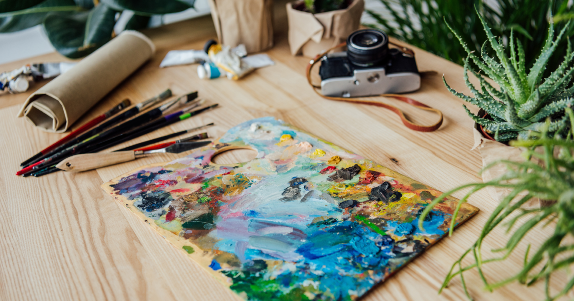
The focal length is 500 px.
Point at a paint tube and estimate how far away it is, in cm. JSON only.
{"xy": [183, 57], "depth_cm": 85.8}
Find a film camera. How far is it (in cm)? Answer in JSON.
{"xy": [368, 68], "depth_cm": 69.7}
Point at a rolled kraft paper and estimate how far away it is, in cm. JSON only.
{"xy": [86, 82], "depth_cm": 73.2}
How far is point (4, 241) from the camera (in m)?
0.54
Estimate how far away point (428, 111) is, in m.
0.68
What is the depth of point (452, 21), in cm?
100.4
